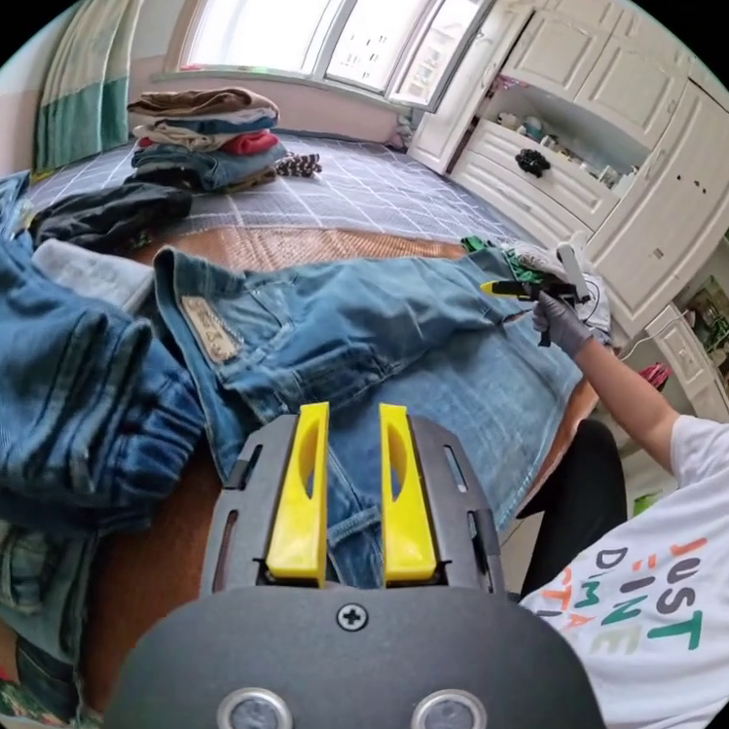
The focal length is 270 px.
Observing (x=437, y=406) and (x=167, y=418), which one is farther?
(x=437, y=406)

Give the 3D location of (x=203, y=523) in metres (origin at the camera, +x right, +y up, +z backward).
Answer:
(-0.195, -0.184, -0.257)

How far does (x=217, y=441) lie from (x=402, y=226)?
49.02 inches

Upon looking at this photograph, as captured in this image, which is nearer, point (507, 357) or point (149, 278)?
point (149, 278)

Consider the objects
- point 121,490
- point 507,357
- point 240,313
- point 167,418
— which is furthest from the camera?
point 507,357

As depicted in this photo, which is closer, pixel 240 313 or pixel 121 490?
pixel 121 490

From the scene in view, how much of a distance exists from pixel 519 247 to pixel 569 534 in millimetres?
1697

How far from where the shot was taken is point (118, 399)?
0.653ft

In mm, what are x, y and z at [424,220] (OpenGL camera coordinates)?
(339, 824, -1440)

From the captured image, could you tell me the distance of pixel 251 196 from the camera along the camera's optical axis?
924 millimetres

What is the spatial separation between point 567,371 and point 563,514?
1.851ft

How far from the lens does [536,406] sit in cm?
63.4

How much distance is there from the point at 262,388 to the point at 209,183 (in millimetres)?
869

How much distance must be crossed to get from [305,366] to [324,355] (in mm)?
37

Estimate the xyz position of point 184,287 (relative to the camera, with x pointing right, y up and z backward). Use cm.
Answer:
(-27.2, 12.6, -36.1)

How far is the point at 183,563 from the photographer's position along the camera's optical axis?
0.217 m

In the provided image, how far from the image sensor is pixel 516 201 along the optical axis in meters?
2.170

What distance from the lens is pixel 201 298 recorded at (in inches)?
15.69

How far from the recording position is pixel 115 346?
0.678 ft

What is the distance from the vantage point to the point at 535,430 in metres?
0.572

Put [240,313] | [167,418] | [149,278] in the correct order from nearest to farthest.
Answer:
[167,418] → [149,278] → [240,313]

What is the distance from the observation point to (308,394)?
378 mm

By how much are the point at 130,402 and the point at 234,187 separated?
3.473 feet
